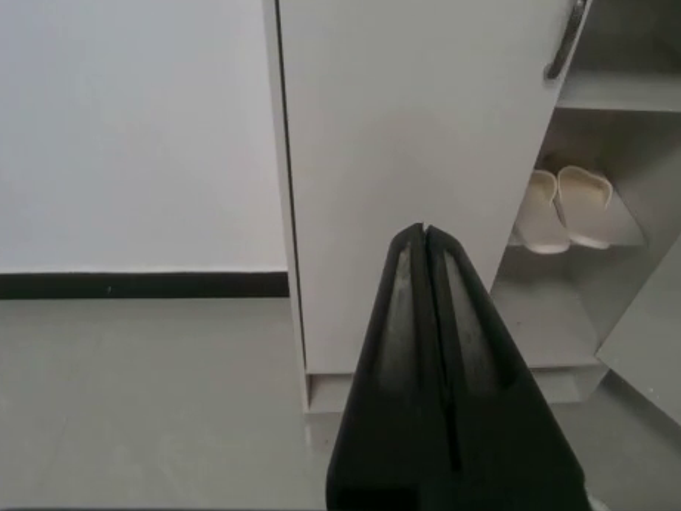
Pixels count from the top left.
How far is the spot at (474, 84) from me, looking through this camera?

44.7 centimeters.

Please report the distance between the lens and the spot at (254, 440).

88.9 centimeters.

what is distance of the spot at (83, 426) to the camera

90.8 centimeters.

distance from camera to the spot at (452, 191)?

53.9 centimeters.

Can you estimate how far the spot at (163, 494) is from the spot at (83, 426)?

20.8 centimeters.

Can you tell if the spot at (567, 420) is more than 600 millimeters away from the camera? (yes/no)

Yes.

